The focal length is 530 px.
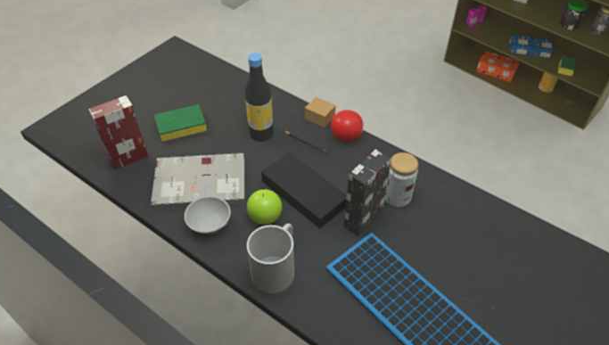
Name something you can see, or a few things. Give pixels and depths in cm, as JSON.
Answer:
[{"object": "mug", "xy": [271, 250], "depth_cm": 107.0}, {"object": "box", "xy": [319, 111], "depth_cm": 133.1}, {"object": "jar", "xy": [401, 179], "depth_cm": 110.4}, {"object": "bowl", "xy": [207, 215], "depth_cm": 115.8}]

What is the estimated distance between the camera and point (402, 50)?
108.68 inches

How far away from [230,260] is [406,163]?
1.361 ft

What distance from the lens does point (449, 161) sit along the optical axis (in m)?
2.23

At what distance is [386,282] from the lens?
1035 millimetres

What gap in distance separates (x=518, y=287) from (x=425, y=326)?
8.62 inches

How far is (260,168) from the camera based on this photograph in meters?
1.26

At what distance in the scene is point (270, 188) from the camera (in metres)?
1.21

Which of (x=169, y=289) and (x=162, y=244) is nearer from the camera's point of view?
(x=169, y=289)

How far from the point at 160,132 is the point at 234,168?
0.712 ft

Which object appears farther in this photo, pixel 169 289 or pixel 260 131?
pixel 169 289

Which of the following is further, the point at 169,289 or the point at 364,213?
the point at 169,289

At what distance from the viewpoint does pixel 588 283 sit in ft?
3.43

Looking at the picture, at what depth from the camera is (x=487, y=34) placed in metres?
2.52

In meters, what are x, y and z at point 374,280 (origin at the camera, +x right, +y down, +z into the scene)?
(0.136, 0.211, 1.034)

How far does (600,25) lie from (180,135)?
1.79m

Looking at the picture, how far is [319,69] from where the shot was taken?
265.5 cm

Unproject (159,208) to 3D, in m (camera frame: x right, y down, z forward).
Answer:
(-0.321, 0.079, 1.176)
